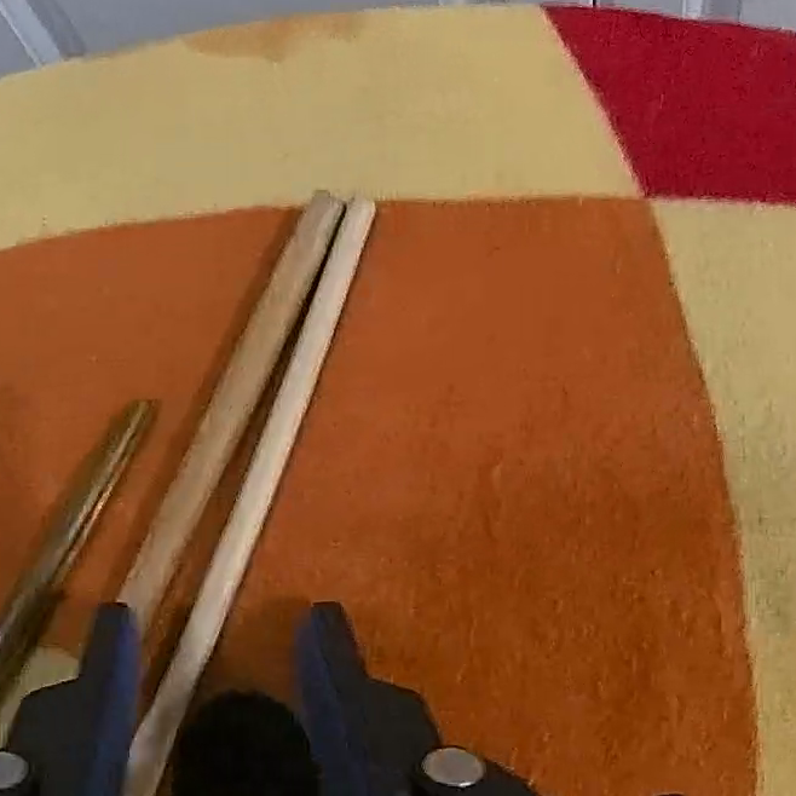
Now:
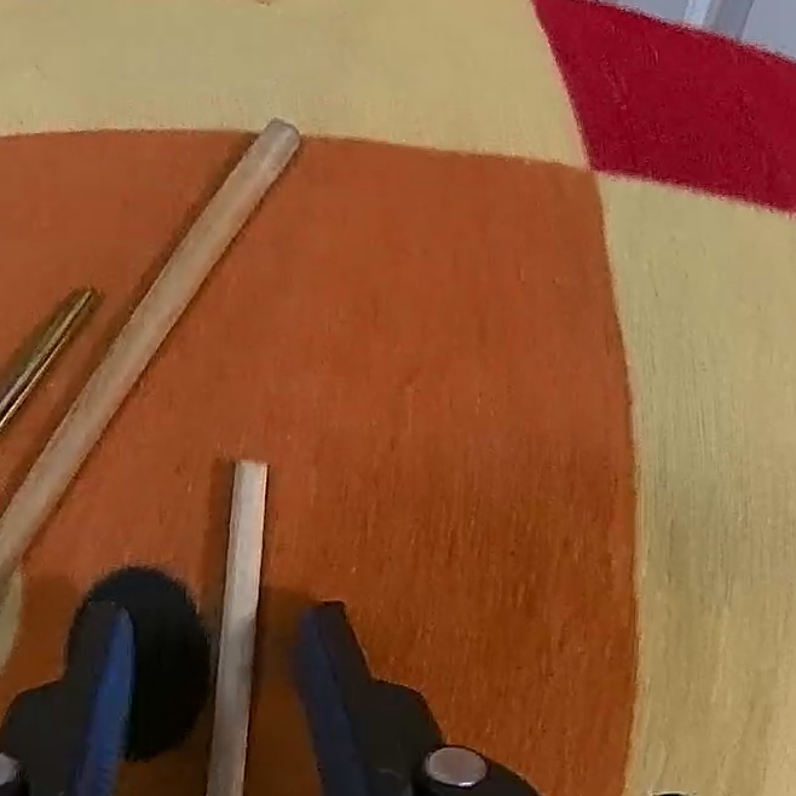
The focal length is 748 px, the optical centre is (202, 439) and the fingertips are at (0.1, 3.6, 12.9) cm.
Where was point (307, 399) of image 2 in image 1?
[396, 492]
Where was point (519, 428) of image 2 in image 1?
[612, 492]
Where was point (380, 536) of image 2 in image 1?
[486, 631]
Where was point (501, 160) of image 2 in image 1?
[553, 201]
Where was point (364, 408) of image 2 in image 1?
[454, 492]
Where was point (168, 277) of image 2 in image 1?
[236, 374]
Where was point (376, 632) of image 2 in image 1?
[492, 735]
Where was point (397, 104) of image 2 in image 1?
[438, 154]
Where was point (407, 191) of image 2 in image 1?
[464, 250]
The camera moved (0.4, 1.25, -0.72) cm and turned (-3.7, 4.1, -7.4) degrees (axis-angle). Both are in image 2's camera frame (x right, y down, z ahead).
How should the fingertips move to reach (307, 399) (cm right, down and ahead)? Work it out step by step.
Match in image 1: (396, 492)
Lens distortion: small
Without the rotation = (396, 492) rotated by (3.7, -4.1, 7.4) degrees = (334, 464)
Parallax in y = 464 - 399 = 65 px
Pixels from centre = 464 - 439 = 25 px
Depth = (focal length * move down - pixels from centre * move ahead) / parallax = (748 * 1.25 - 25 * (-0.72)) / 65 = (935 - (-18)) / 65 = 953 / 65 = 14.7 cm
Right of the camera = (x - centre x) * depth / focal length = (307 - 202) * 14.7 / 748 = 2.1 cm
Down from the camera = (y - centre y) * depth / focal length = (399 - 439) * 14.7 / 748 = -0.8 cm
From the fingertips = (right, down, depth) - fingertips = (2.1, -0.8, 14.7) - (0.1, 3.6, 12.9) = (2.0, -4.4, 1.8) cm
Between the fingers? no
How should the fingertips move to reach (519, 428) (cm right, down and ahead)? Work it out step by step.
Match in image 1: (612, 492)
Lens distortion: too large to triangulate
Depth: about 12.9 cm
Right of the camera: about 5.8 cm
Down from the camera: about -0.2 cm
From the fingertips = (right, down, depth) - fingertips = (5.8, -0.2, 12.9) - (0.1, 3.6, 12.9) = (5.7, -3.8, 0.0) cm
Between the fingers? no
